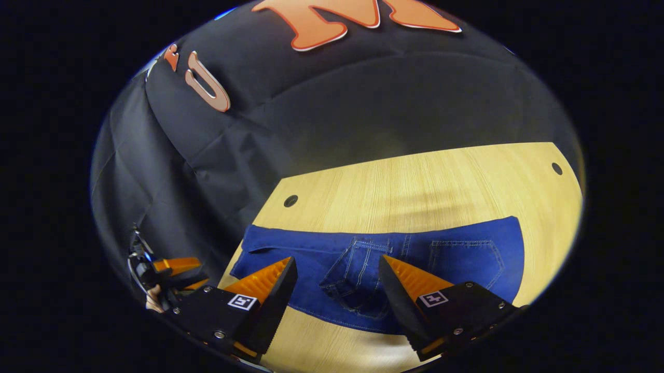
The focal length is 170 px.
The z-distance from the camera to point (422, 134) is 34.9 cm.
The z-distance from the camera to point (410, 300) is 6.9 cm.
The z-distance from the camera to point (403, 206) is 32.2 cm.
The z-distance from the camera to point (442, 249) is 17.3 cm.
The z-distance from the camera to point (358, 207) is 37.8 cm.
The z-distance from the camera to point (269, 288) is 8.7 cm.
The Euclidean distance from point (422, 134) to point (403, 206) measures 21.1 cm.
